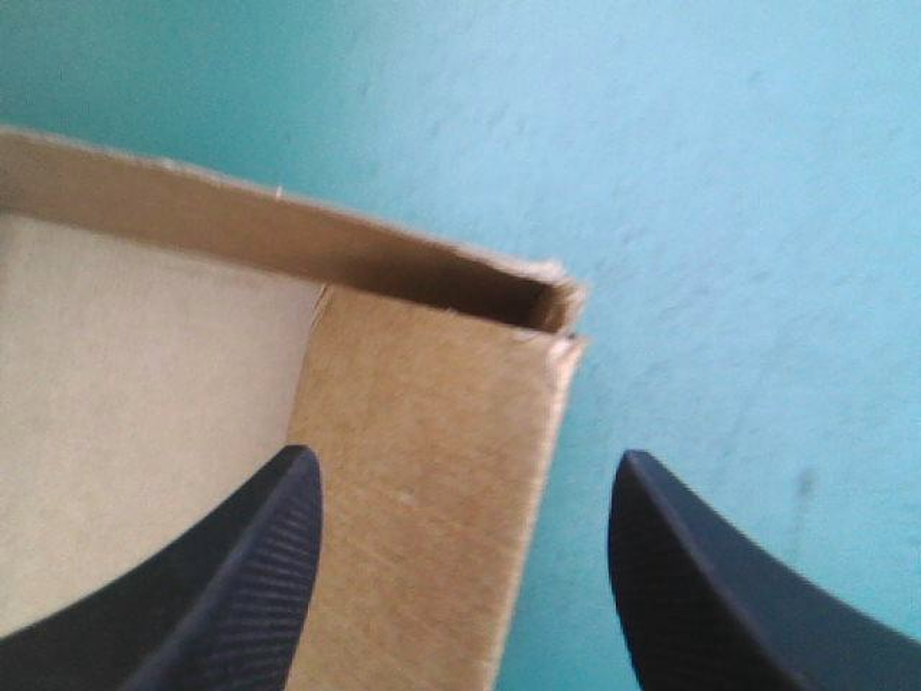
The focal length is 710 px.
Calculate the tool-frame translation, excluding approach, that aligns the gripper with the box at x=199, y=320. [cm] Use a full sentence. The gripper should go 9.9 centimetres to the left and 2.4 centimetres down.
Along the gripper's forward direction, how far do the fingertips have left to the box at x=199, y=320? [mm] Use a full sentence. Ignoring sideways offset, the box at x=199, y=320 is ahead of the fingertips along the gripper's axis by 146 millimetres.
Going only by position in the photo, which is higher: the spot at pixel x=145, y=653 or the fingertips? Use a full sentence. The fingertips are higher in the photo.
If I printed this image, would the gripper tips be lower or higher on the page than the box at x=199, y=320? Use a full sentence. The gripper tips are lower in the image.
